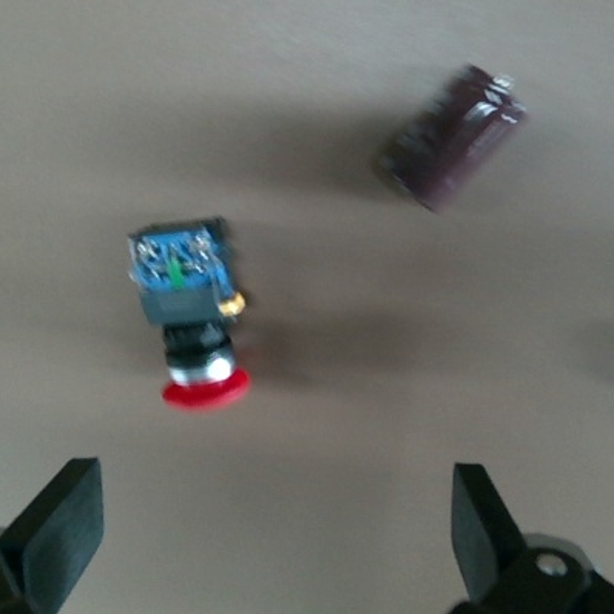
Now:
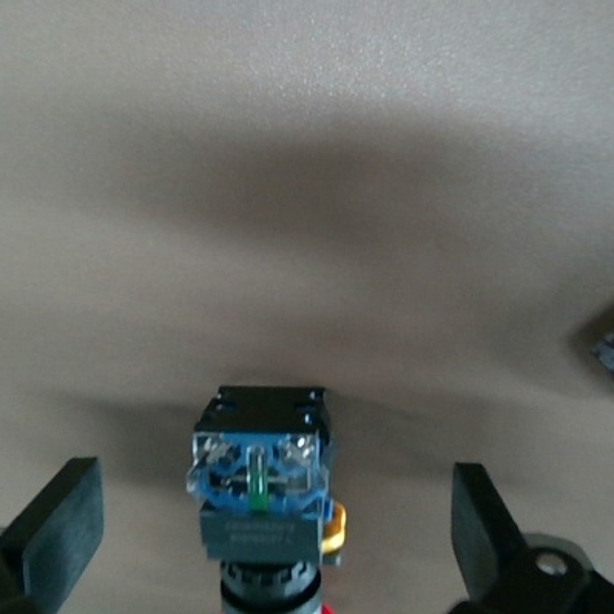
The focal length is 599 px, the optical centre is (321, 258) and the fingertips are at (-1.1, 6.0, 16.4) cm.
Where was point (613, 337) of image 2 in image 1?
[389, 150]
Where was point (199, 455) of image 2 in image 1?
[134, 254]
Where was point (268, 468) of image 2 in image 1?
[179, 258]
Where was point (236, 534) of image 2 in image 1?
[164, 304]
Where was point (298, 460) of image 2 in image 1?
[198, 250]
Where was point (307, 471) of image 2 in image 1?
[204, 257]
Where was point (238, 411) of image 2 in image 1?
[158, 227]
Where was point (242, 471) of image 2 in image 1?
[163, 262]
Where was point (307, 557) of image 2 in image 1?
[212, 317]
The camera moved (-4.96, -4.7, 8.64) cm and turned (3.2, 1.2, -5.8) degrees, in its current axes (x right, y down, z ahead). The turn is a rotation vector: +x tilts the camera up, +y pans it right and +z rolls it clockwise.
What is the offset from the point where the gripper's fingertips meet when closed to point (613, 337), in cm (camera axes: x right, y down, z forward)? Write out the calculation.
Same point in image 1: (389, 150)
Lens distortion: small
Without the rotation = (389, 150) rotated by (-3.2, -1.2, 5.8) degrees = (385, 191)
Disparity in x = 385 - 613 = -228 px
Pixels from centre = 385 - 321 = 64 px
Depth = (focal length * move right - pixels from centre * move ahead) / disparity = (599 * (-4.96) - 64 * 8.64) / (-228) = (-2971.04 - 552.96) / (-228) = -3524 / (-228) = 15.5 cm
Right of the camera = (x - centre x) * depth / focal length = (613 - 321) * 15.5 / 599 = 7.6 cm
Down from the camera = (y - centre y) * depth / focal length = (337 - 258) * 15.5 / 599 = 2.0 cm
From the fingertips = (right, down, depth) - fingertips = (7.6, 2.0, 15.5) - (-1.1, 6.0, 16.4) = (8.7, -4.0, -0.9) cm
Between the fingers? no
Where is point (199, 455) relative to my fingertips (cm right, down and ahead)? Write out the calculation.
Same point in image 1: (134, 254)
Lens distortion: small
Without the rotation = (134, 254) rotated by (-3.2, -1.2, 5.8) degrees = (120, 268)
Disparity in y = 268 - 455 = -187 px
Pixels from centre = 268 - 258 = 10 px
Depth = (focal length * move down - pixels from centre * move ahead) / disparity = (599 * (-4.7) - 10 * 8.64) / (-187) = (-2815.3 - 86.4) / (-187) = -2901.7 / (-187) = 15.5 cm
Right of the camera = (x - centre x) * depth / focal length = (199 - 321) * 15.5 / 599 = -3.2 cm
Down from the camera = (y - centre y) * depth / focal length = (455 - 258) * 15.5 / 599 = 5.1 cm
From the fingertips = (right, down, depth) - fingertips = (-3.2, 5.1, 15.5) - (-1.1, 6.0, 16.4) = (-2.1, -0.9, -0.9) cm
Between the fingers? maybe
